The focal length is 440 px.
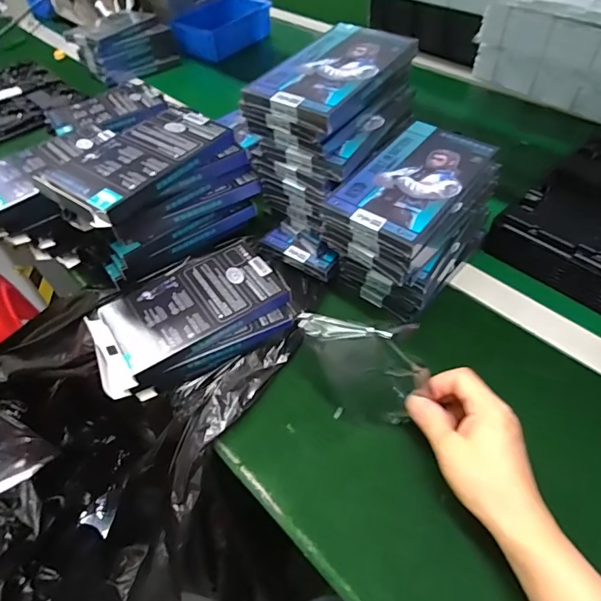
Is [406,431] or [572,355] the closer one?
[406,431]

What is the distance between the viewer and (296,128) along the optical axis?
40.4 cm

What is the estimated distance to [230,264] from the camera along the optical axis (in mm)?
469

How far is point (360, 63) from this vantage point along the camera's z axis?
42.0 cm

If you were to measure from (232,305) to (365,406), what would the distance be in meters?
0.158

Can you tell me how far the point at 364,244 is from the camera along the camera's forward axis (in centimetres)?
40.1

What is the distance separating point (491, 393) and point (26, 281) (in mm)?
1787

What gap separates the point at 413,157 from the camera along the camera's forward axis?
1.411 feet

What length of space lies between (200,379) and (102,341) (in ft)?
0.321

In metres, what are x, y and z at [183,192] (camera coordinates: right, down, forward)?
(-0.120, -0.110, 0.452)

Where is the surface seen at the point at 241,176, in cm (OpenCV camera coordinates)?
(-6.5, -13.8, 49.0)

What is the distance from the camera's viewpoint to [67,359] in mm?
537

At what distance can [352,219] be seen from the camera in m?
0.382

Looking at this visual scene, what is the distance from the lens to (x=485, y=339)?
0.487 m

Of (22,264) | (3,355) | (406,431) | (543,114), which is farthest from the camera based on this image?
(22,264)

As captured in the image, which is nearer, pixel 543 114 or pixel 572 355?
pixel 572 355

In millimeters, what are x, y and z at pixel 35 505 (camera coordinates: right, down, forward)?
(-389, 301, 649)

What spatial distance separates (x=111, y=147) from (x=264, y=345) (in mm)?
251

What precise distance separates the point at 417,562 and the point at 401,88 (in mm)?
446

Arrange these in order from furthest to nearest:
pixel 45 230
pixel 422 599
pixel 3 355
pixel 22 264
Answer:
pixel 22 264
pixel 3 355
pixel 45 230
pixel 422 599

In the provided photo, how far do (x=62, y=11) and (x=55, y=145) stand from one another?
83.4 centimetres

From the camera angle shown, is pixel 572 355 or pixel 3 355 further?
pixel 3 355

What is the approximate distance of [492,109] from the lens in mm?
849
